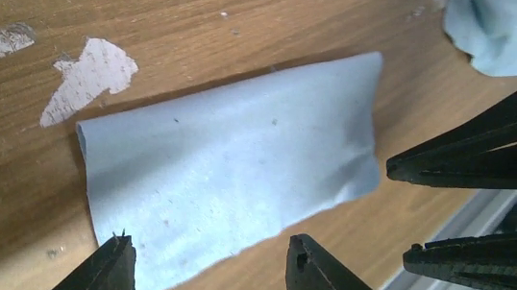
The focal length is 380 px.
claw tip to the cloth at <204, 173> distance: 0.05 m.
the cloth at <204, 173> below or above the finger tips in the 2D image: Above.
